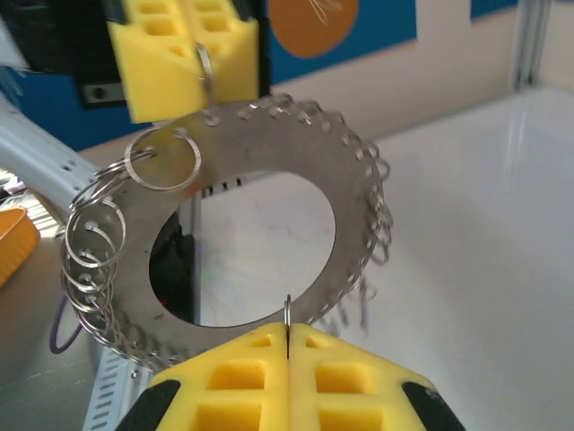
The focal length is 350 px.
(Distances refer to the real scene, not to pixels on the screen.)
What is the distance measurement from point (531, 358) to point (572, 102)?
0.522m

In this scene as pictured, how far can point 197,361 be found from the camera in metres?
0.071

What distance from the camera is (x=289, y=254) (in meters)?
0.493

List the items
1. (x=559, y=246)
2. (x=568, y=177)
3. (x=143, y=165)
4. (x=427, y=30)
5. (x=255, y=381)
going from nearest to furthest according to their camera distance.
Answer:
(x=255, y=381) → (x=143, y=165) → (x=559, y=246) → (x=568, y=177) → (x=427, y=30)

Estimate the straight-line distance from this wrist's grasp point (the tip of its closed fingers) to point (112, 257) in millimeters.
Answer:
66

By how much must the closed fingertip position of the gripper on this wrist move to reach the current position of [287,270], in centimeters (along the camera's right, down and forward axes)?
(0.2, 4.0, 37.6)

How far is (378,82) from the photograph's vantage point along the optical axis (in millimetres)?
714

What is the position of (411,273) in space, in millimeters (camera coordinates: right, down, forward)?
(149, 68, 416)

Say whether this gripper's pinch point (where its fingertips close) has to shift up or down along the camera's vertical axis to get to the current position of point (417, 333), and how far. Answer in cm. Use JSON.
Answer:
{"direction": "down", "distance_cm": 8.6}

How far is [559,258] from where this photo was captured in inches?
14.98

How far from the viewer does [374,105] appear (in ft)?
2.435

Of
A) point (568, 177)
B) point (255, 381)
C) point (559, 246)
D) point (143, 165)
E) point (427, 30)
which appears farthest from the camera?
point (427, 30)

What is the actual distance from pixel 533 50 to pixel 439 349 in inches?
27.47

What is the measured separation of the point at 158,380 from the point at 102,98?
0.161 m

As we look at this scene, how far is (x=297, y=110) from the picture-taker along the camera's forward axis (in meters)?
0.120

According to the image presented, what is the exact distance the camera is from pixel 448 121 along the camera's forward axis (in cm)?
66.4

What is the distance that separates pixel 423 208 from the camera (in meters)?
0.496

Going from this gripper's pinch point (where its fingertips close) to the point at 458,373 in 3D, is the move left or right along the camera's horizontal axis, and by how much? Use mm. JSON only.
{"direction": "right", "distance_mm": 156}

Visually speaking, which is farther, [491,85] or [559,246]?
[491,85]

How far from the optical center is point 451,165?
557 mm

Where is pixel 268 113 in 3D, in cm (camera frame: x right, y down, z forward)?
(-0.6, -3.4, 11.7)

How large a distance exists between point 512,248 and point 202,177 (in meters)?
0.414

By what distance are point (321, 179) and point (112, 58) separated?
4.66 inches

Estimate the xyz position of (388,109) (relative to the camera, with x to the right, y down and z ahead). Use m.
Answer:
(0.222, -0.226, 0.755)

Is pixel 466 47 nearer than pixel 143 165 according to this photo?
No

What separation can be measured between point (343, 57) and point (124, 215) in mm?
652

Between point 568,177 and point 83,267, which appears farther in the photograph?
point 568,177
